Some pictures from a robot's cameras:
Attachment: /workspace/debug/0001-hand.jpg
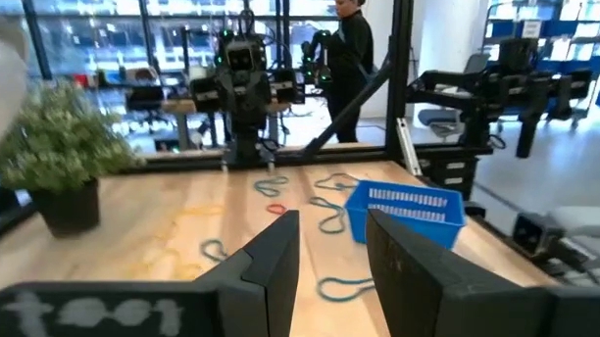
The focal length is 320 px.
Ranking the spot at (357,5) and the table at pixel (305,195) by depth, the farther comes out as the spot at (357,5).
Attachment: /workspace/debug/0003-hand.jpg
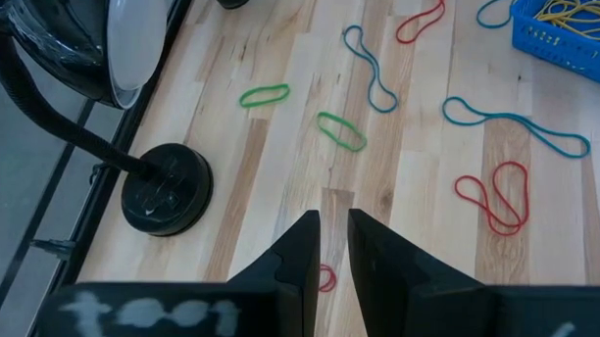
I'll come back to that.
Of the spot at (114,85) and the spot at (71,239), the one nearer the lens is the spot at (114,85).
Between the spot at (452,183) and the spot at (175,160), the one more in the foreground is the spot at (452,183).
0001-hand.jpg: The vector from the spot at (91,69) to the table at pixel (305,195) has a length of 4.32 m.
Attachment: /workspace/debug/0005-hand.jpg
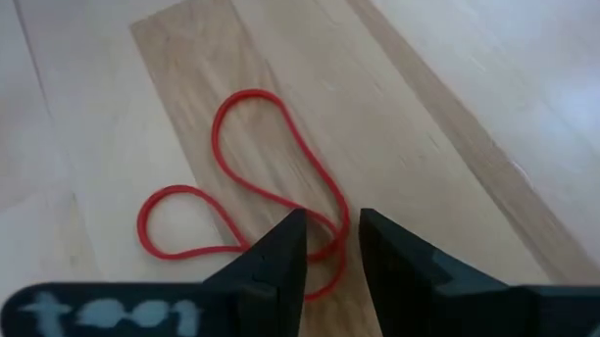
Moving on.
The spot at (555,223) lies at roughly 0.11 m from the camera.
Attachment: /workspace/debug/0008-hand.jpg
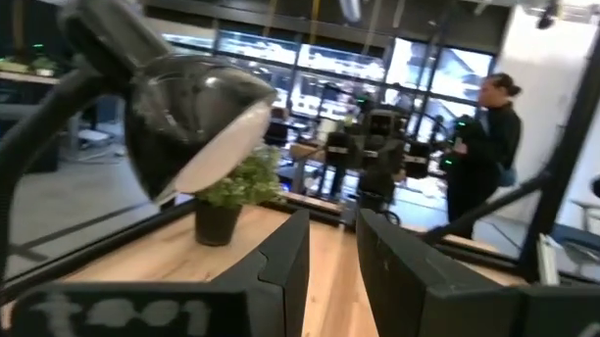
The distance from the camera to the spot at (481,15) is 4.19 m.
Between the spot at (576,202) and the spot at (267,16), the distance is 4.54 m.
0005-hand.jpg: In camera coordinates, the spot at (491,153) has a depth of 0.11 m.
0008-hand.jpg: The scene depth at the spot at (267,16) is 4.62 m.
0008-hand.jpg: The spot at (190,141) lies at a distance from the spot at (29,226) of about 2.66 m.
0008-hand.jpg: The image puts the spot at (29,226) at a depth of 2.16 m.
